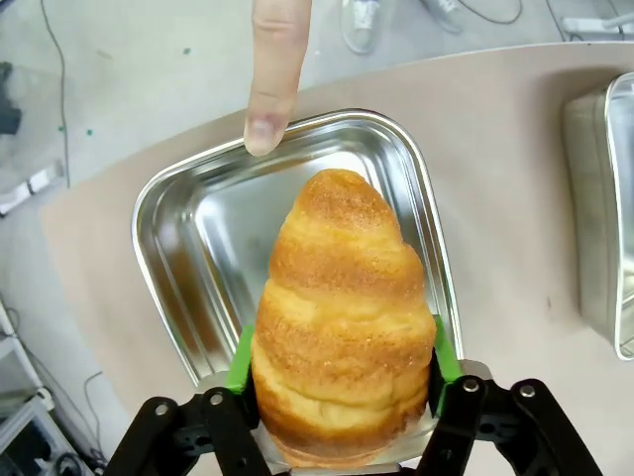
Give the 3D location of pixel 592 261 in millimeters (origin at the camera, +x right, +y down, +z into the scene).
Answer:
(177, 12, 184)

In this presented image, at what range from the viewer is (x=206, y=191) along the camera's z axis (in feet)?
0.606

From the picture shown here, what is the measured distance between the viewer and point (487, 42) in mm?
897

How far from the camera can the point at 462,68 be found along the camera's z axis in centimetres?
17.8

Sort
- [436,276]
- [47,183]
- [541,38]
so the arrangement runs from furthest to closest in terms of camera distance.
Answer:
[47,183] > [541,38] > [436,276]

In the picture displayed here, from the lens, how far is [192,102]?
1.006 m

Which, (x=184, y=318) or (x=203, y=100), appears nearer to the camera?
(x=184, y=318)

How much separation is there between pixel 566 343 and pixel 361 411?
0.224 meters

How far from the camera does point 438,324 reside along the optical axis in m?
0.122

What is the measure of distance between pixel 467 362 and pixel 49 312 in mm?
1514

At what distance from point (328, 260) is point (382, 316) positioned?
0.022 m

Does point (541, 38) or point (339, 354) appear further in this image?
point (541, 38)

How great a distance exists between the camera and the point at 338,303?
0.097 meters

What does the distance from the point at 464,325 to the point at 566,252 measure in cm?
9.0

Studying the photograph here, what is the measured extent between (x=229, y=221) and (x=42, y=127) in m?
1.322

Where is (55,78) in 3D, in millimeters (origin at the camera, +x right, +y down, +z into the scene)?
(-951, -597, 961)

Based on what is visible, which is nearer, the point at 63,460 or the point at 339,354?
the point at 339,354

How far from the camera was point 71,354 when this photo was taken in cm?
115.8

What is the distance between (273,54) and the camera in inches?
4.29

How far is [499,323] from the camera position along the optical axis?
21.7cm

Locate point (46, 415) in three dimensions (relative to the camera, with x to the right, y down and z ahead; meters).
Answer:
(-1.163, 0.735, 1.095)

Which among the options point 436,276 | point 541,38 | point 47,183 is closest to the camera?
point 436,276

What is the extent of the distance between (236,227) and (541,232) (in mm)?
190
